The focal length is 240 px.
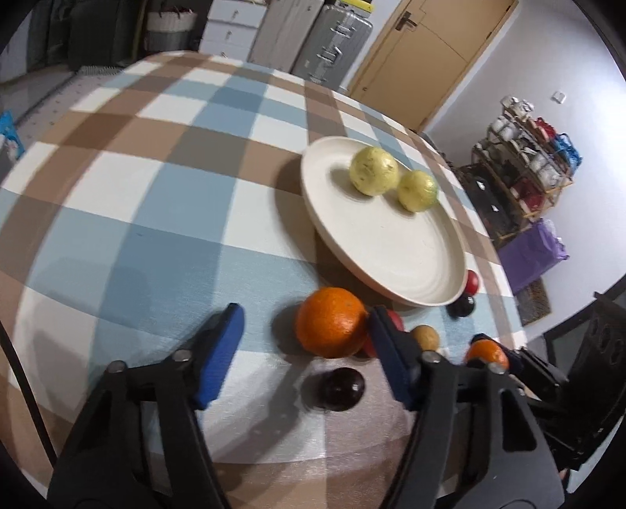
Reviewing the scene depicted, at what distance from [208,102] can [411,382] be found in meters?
0.315

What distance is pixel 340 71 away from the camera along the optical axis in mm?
1289

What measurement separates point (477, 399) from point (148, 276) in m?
0.167

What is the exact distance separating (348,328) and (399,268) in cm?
10.9

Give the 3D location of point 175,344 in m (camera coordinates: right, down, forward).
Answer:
(-0.067, 0.051, 0.103)

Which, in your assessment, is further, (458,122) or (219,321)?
(458,122)

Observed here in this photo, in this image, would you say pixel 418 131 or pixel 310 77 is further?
pixel 418 131

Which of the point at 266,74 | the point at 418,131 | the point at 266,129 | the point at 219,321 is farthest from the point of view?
the point at 418,131

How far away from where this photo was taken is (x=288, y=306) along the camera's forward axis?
0.143 meters

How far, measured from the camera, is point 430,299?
0.593 ft

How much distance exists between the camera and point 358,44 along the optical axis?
111.4 cm

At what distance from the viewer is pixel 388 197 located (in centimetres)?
25.4

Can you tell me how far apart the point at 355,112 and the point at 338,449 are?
48.9cm

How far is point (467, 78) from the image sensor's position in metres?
1.562

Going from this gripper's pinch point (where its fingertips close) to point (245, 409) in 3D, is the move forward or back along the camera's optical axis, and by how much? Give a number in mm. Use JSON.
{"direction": "back", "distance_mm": 32}

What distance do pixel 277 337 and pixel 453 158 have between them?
2407 mm

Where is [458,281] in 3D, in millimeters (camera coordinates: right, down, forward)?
(148, 35, 199)

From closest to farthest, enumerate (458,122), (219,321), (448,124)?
(219,321) < (458,122) < (448,124)

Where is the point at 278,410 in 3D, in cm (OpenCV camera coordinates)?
(-1.5, 8.7, 10.5)

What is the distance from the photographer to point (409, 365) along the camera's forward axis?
70mm

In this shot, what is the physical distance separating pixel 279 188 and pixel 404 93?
239.3 cm

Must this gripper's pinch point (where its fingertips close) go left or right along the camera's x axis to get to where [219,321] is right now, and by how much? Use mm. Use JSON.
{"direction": "left", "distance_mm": 37}

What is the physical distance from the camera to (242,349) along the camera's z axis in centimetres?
11.8

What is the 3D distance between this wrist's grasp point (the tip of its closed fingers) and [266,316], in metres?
0.024

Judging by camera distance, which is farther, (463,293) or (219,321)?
(463,293)

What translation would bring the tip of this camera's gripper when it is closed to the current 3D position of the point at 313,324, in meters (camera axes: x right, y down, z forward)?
(0.004, 0.003, -0.019)

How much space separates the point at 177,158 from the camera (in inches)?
6.69
